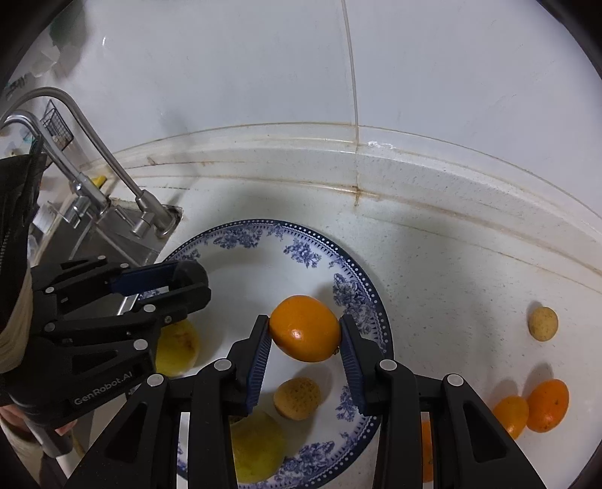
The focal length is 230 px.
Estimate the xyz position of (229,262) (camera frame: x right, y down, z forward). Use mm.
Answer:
(-62, 4, 183)

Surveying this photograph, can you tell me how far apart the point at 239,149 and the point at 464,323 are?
0.253m

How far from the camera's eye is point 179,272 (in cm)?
15.0

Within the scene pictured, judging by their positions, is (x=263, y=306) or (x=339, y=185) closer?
(x=263, y=306)

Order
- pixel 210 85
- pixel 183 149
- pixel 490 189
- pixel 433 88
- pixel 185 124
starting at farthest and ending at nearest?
pixel 183 149 > pixel 185 124 > pixel 210 85 > pixel 490 189 > pixel 433 88

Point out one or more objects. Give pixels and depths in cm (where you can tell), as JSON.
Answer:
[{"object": "pale tan fruit", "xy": [542, 324]}, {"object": "small tan fruit", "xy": [297, 399], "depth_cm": 10.9}, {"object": "desk", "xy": [452, 285], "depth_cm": 14.7}]

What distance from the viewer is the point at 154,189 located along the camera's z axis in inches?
11.46

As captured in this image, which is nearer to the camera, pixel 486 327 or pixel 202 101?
pixel 486 327

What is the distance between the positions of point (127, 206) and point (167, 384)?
1.236ft

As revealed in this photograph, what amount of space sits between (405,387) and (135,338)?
0.119 metres

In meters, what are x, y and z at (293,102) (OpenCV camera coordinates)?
(-0.009, -0.129, 0.161)

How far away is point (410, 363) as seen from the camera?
12.7 centimetres

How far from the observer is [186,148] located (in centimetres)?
24.1

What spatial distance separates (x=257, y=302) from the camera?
16.3 cm

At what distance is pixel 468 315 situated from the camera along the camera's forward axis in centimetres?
13.3

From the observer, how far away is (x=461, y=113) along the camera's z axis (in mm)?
111

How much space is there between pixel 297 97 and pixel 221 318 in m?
0.184

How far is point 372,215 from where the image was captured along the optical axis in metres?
0.190
